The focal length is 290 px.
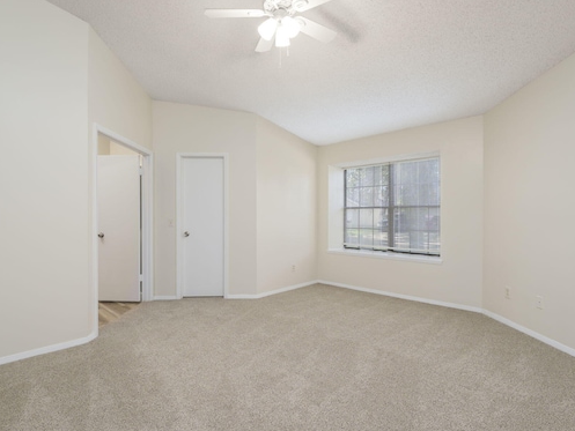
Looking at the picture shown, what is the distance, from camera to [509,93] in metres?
3.13

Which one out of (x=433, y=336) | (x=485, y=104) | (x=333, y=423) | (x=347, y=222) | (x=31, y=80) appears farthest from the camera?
(x=347, y=222)

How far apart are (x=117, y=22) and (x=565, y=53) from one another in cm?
383

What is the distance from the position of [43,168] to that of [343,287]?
4.22 metres

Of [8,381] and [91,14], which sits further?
[91,14]

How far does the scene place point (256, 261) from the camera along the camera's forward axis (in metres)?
4.22

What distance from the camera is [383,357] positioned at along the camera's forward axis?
2412 millimetres

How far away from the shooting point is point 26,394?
1881 mm

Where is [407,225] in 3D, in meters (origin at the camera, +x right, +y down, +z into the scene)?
(1.88, 0.16, 4.55)

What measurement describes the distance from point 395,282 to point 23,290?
14.0 ft

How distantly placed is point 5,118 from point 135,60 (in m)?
1.40

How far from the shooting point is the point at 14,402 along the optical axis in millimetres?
1797

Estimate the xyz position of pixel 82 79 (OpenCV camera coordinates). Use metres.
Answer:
(-1.85, -1.24, 2.68)

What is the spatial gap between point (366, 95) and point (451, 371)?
111 inches

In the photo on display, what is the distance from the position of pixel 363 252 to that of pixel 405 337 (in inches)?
84.2

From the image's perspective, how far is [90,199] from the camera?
277 cm

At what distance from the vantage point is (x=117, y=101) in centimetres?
322

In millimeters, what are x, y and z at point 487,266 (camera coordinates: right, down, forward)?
(2456, 623, 3581)

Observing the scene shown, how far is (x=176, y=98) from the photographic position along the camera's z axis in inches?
159

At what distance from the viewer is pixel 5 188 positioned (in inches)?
90.2

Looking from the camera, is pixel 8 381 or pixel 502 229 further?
pixel 502 229

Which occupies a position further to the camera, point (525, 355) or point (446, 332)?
point (446, 332)

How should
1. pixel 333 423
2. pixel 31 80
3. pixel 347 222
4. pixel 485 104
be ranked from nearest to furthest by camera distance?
pixel 333 423 < pixel 31 80 < pixel 485 104 < pixel 347 222
